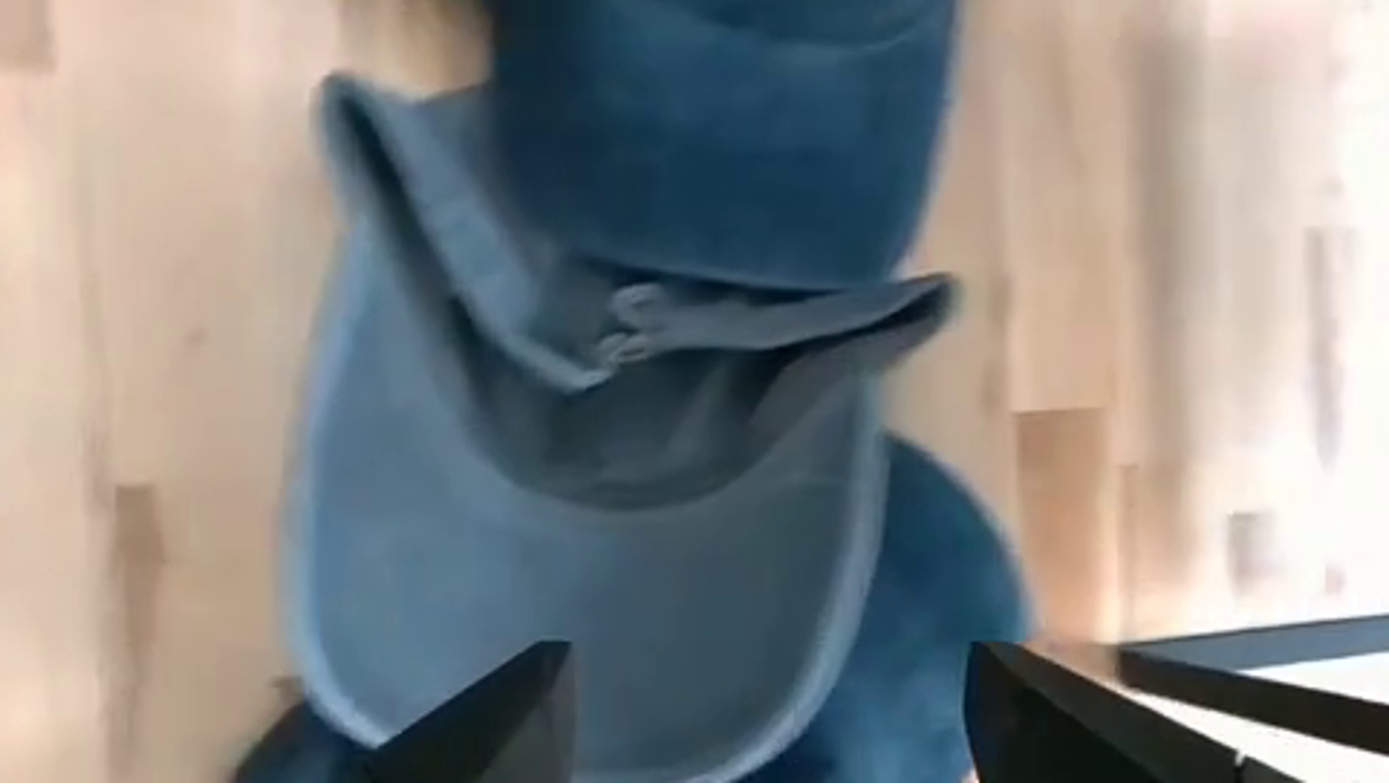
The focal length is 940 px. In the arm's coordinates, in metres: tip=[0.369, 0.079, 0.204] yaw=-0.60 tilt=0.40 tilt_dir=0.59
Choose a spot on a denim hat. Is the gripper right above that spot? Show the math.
Denim hat: pixel (720, 119)
Spot straight below the gripper: (647, 586)
Error right in the image ≈ 0.023 m
Error up in the image ≈ 0.140 m
Image right, in the arm's axes = (cos(yaw), sin(yaw)) = (cos(-0.60), sin(-0.60)) = (0.825, -0.565)
Image up, in the arm's axes = (-sin(yaw), cos(yaw)) = (0.565, 0.825)
Move = error right × image right + error up × image up = 0.023 × (0.825, -0.565) + 0.140 × (0.565, 0.825) = (0.098, 0.103) m
New position = tip + move = (0.369, 0.079) + (0.098, 0.103) = (0.467, 0.182) m
Length of the move = √(0.098² + 0.103²) = 0.142 m
Lined up (within 0.02 m)? 0.142 ≥ 0.02, so no
